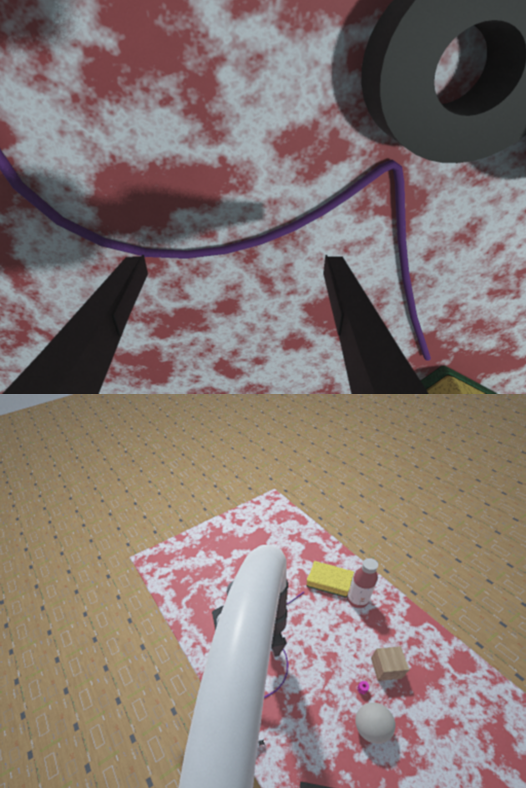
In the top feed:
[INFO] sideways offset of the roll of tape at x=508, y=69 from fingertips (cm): right by 10.2
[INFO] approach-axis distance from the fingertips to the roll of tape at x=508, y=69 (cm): 3.1
